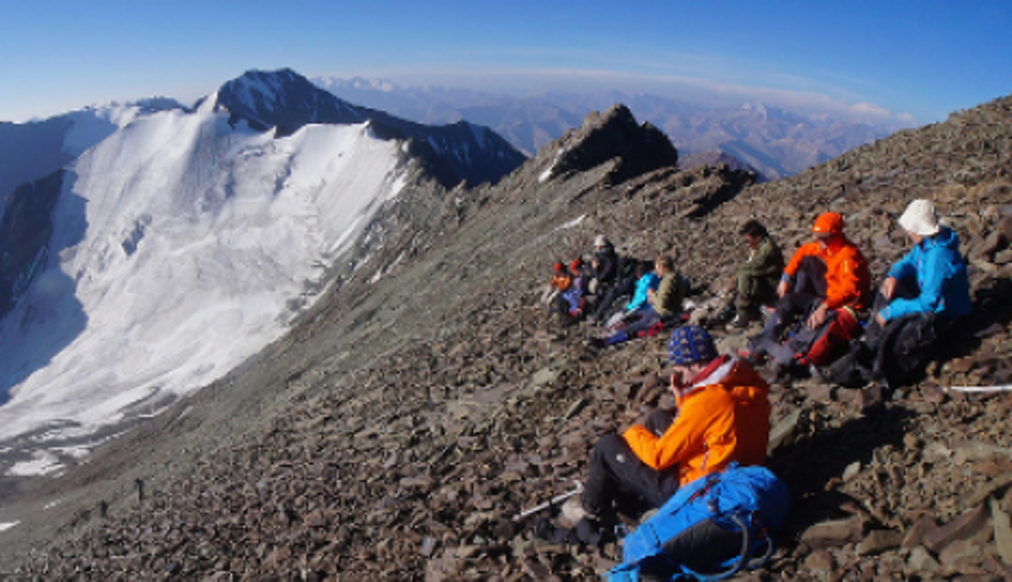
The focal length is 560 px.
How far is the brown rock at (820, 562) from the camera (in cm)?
426.0
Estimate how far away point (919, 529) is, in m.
4.047
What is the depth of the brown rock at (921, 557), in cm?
388.7
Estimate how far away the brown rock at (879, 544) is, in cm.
416.0
